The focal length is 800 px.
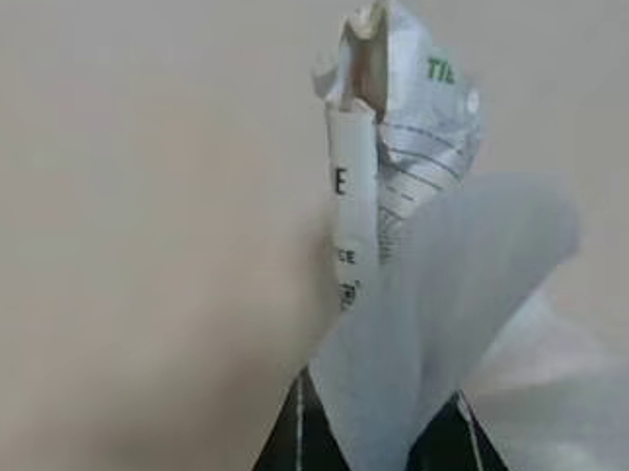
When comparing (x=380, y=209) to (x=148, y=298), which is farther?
(x=148, y=298)

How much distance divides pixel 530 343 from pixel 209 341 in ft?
0.27

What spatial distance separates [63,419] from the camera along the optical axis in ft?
0.59

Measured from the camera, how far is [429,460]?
0.08 meters

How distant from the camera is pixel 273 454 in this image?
7.6 centimetres

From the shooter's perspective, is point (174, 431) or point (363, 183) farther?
point (174, 431)

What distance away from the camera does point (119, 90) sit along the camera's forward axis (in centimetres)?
21.4

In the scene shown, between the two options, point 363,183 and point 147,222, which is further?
point 147,222

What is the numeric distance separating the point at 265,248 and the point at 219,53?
2.32 inches

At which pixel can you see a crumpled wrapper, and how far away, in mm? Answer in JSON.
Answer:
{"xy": [398, 178], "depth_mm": 99}

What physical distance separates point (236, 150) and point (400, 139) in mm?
102

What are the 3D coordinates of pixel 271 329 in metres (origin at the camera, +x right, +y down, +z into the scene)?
(-0.009, 0.021, 0.174)

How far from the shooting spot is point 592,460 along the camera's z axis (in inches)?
4.21

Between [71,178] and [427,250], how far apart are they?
0.14 m

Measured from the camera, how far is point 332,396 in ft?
0.26

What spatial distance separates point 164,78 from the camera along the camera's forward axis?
0.693 feet

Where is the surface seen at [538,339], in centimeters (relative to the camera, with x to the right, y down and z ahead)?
(3.4, 1.6, 12.1)

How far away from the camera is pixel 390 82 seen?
100 millimetres
